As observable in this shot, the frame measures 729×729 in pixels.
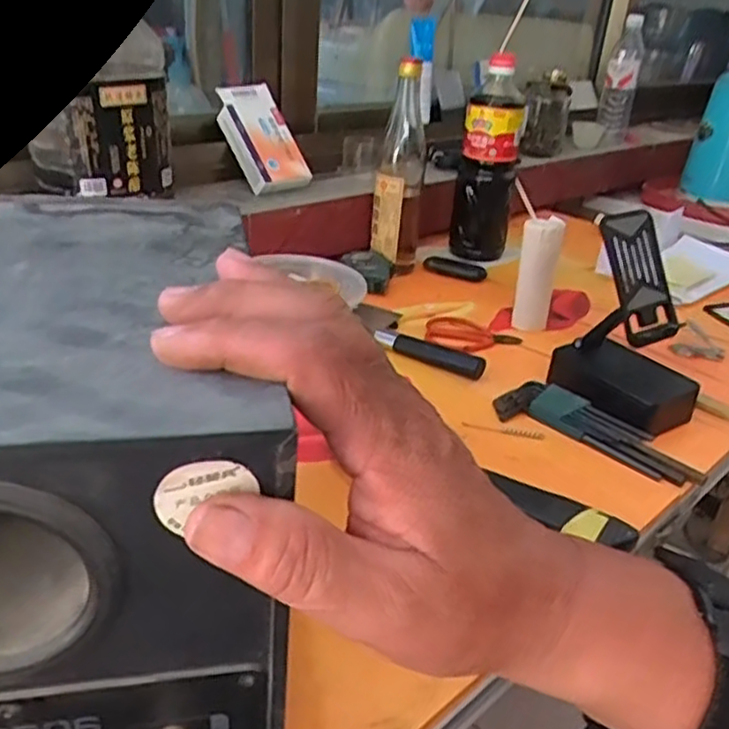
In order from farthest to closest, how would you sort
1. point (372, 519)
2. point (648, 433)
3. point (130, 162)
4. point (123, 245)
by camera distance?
1. point (130, 162)
2. point (648, 433)
3. point (123, 245)
4. point (372, 519)

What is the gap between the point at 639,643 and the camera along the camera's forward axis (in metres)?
0.224

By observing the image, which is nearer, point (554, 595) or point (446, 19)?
point (554, 595)

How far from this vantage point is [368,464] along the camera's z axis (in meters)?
0.209

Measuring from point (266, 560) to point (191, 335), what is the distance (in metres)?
0.067

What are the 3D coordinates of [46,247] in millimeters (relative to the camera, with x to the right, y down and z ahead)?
(-134, -49, 297)

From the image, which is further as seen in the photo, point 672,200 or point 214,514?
point 672,200

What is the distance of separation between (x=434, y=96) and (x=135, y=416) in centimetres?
105.2

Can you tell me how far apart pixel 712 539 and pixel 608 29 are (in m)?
1.045

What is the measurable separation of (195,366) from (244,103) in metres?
0.750

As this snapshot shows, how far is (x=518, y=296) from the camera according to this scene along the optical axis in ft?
2.665

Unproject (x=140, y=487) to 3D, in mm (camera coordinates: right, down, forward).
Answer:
(-60, 33, 188)

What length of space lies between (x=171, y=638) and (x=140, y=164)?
0.554m

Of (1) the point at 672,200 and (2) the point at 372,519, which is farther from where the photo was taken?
(1) the point at 672,200

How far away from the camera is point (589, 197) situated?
4.595 ft

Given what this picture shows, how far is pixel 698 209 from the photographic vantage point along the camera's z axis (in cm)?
124.4

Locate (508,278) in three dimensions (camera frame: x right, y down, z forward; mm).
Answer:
(190, -113, 928)

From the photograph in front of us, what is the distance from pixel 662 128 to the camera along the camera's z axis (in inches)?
58.07

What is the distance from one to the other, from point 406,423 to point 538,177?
1.098 meters

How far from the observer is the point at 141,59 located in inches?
26.26

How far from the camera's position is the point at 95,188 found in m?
0.654

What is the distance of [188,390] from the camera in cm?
19.9

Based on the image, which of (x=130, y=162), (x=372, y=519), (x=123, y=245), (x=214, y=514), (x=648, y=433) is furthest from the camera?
(x=130, y=162)
